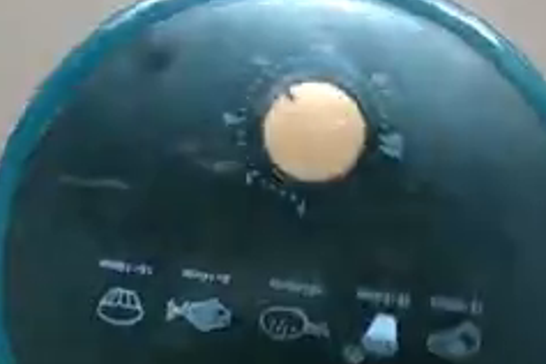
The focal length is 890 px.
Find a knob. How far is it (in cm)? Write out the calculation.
Pixel: (314, 127)
Endpoints: (263, 131), (365, 131)
Size in the image = 365 - 263 = 102 px
Actual size ≈ 3.0 cm
Distance = focal length · actual size / size in the image = 890 · 3.0 / 102 = 26.2 cm
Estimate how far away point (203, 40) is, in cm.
28.6
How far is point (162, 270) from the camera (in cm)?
29.2
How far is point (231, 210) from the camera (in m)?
0.29
